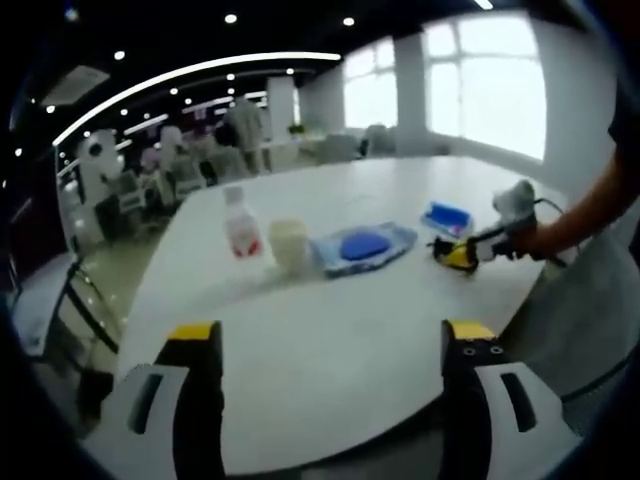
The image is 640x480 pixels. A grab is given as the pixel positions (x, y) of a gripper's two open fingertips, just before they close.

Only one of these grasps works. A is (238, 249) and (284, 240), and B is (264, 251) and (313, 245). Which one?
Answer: B

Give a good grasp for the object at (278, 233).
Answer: [[264, 246], [312, 238]]

